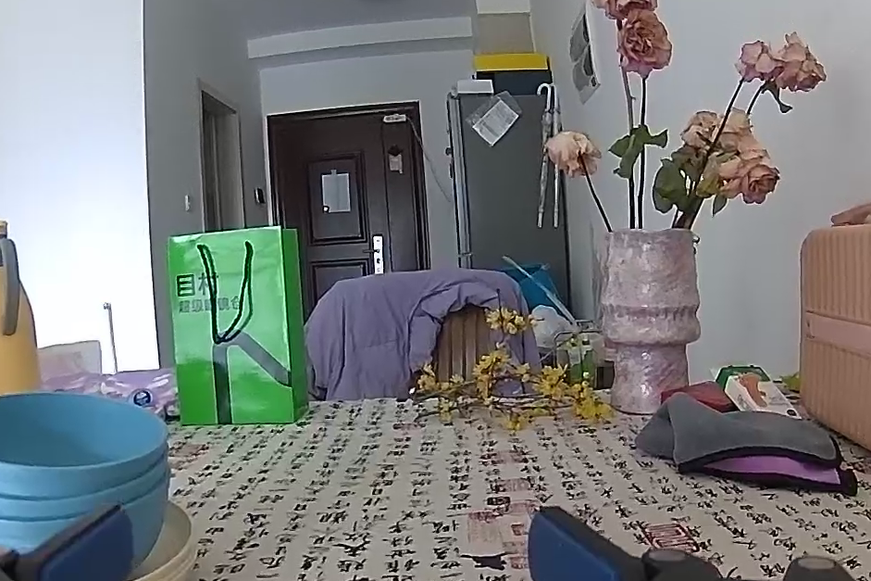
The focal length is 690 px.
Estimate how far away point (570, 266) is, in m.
3.150
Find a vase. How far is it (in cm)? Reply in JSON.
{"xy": [652, 299], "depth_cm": 78.1}
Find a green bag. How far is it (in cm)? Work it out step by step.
Position in the image: (235, 283)
Edges: (173, 333), (302, 323)
Size in pixels = sqrt((302 - 173)^2 + (333 - 323)^2) = 129 px
Physical size: about 17.9 cm
Depth = focal length * physical size / size in pixels = 690 * 17.9 / 129 = 95.7 cm
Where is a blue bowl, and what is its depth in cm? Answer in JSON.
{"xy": [40, 446], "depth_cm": 46.1}
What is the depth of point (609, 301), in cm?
82.9
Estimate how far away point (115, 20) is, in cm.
294.3
